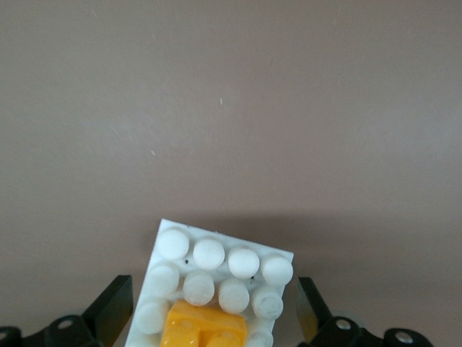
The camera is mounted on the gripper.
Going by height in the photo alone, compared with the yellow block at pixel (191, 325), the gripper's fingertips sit higher.
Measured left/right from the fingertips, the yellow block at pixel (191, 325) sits 2.2 cm left.
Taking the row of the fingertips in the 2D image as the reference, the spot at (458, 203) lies above it.
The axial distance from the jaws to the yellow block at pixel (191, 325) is 4.5 cm.
